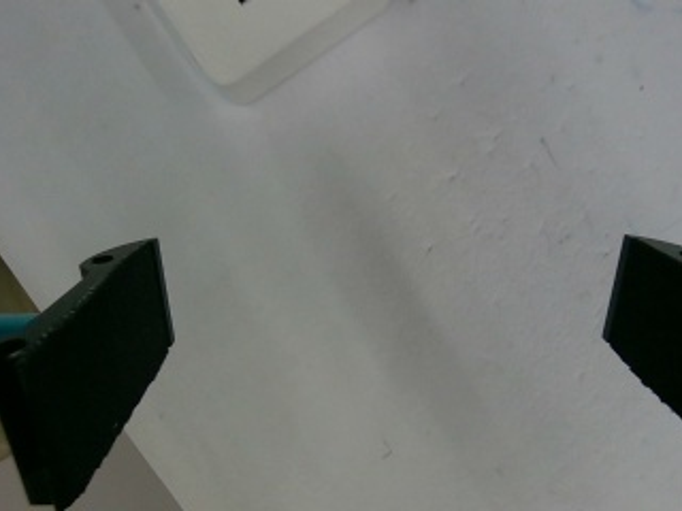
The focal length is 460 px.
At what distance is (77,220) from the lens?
0.697 ft

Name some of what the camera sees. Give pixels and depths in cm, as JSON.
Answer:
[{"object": "power strip", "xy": [263, 41], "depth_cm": 17.7}]

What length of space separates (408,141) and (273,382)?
0.412ft

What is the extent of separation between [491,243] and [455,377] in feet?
0.21

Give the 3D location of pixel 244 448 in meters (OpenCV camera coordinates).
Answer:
(-0.046, 0.091, 0.217)

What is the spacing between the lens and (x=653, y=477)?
0.698 feet

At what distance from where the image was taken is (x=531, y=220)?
207mm

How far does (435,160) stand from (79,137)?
0.531 feet

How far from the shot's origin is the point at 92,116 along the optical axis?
0.687 ft

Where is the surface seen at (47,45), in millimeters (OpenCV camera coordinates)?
(-133, -95, 208)

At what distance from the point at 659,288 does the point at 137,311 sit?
0.319 feet

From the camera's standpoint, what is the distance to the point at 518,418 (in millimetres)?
213

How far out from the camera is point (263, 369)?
21.4cm

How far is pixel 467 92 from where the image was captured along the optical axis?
204 mm

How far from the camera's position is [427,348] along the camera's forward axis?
0.695 feet
